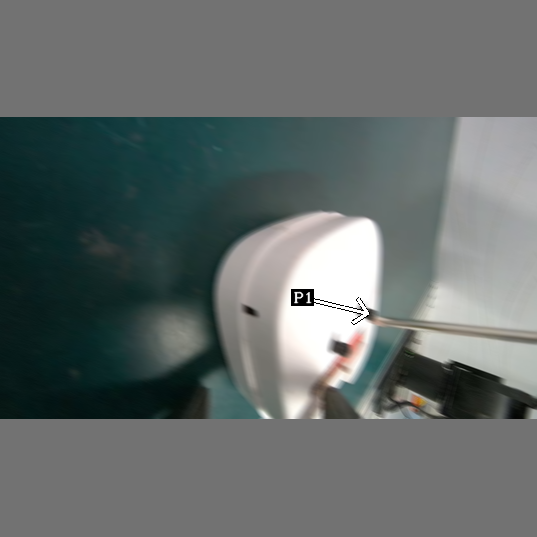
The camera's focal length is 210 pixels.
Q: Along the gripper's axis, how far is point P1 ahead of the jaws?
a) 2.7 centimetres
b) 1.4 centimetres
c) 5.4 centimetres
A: a
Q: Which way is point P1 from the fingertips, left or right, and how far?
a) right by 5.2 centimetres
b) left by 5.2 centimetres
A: a
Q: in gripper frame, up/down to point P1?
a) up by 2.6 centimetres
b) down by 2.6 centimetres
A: a
